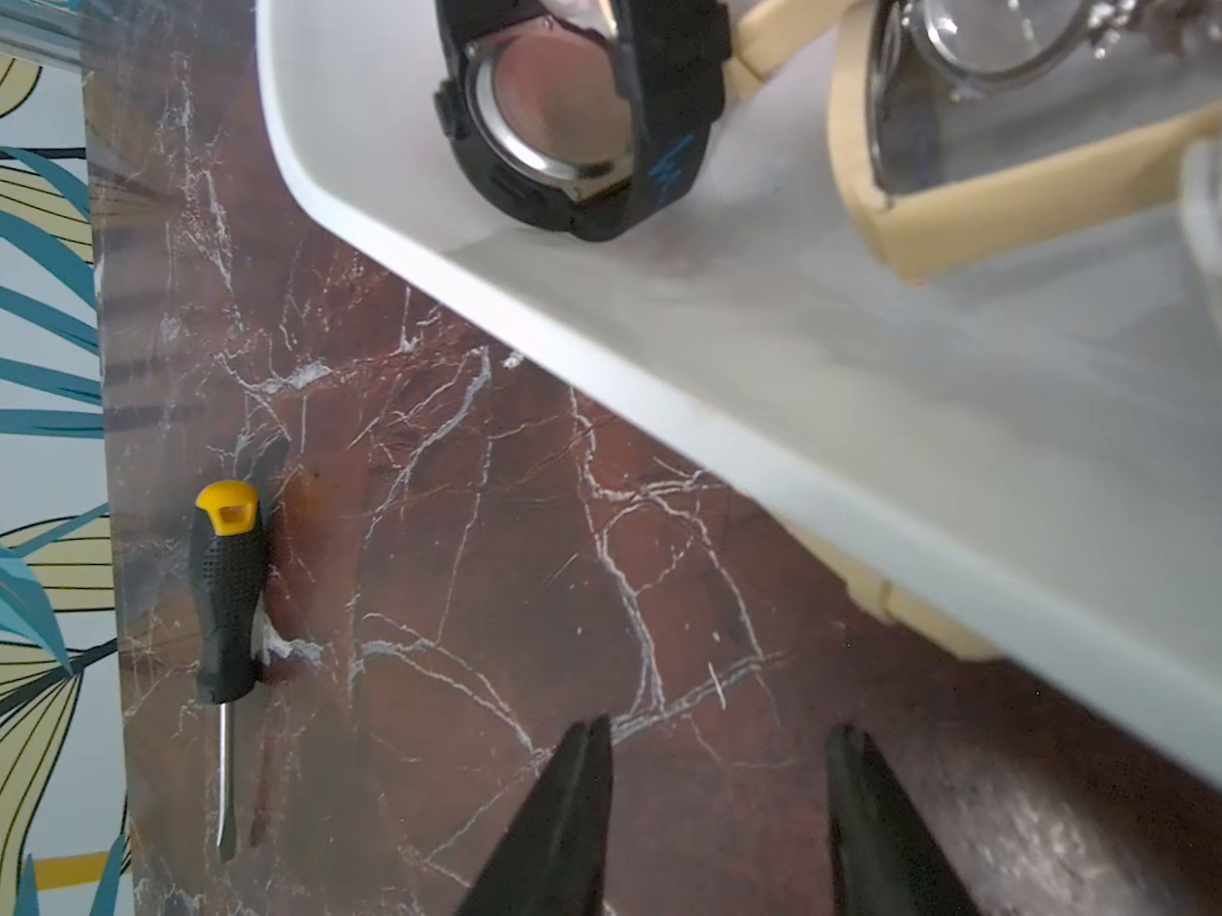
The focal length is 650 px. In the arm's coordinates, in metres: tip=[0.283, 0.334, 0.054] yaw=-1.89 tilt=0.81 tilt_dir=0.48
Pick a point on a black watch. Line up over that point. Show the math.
Black watch: at (672, 14)
Spot straight below the gripper: (840, 671)
Gap right in the image ≈ -0.006 m
Gap up in the image ≈ 0.105 m
Image right, in the arm's axes = (cos(yaw), sin(yaw)) = (cos(-1.89), sin(-1.89)) = (-0.314, -0.949)
Image up, in the arm's axes = (-sin(yaw), cos(yaw)) = (0.949, -0.314)
Move = gap right · image right + gap up · image up = -0.006 · (-0.314, -0.949) + 0.105 · (0.949, -0.314) = (0.102, -0.027) m
New position = tip + move = (0.283, 0.334) + (0.102, -0.027) = (0.385, 0.307) m
Length of the move = √(0.102² + (-0.027)²) = 0.106 m
Lined up to begin with (within 0.02 m)? 0.106 ≥ 0.02, so no
